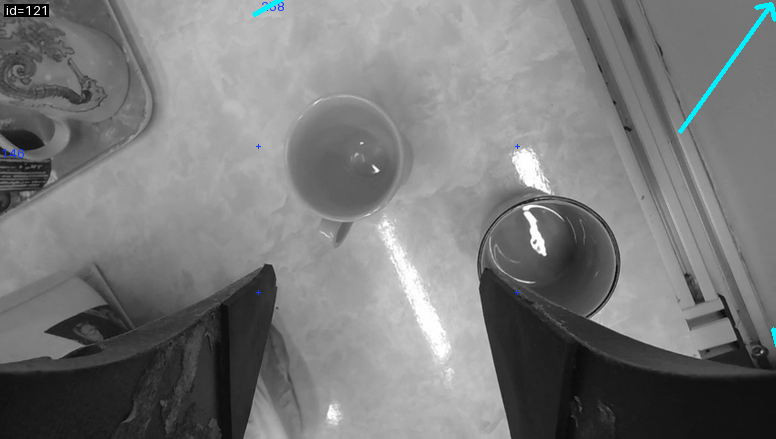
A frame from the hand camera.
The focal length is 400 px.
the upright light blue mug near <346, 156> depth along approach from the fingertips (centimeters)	18.3
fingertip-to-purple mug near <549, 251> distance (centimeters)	23.5
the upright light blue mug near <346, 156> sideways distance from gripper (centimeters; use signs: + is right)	-3.1
